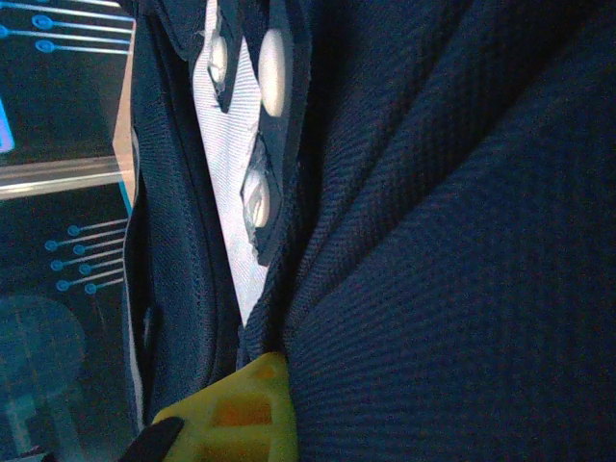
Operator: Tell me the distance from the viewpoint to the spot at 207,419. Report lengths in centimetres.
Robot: 6.2 centimetres
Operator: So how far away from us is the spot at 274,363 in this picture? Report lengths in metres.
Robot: 0.082 metres
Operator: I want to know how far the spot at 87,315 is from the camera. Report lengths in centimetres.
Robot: 65.8 centimetres
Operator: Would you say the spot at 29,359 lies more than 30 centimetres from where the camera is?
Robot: Yes
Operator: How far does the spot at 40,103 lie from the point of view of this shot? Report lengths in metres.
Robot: 0.497 metres
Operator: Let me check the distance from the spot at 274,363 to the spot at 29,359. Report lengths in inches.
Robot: 27.8 inches
